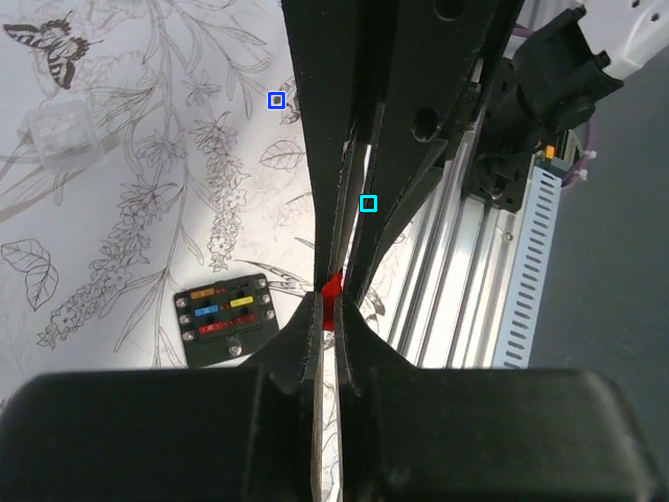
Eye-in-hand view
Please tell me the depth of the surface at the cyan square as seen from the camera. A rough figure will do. ~135 mm
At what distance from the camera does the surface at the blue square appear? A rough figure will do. ~443 mm
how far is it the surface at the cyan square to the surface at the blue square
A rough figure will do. ~350 mm
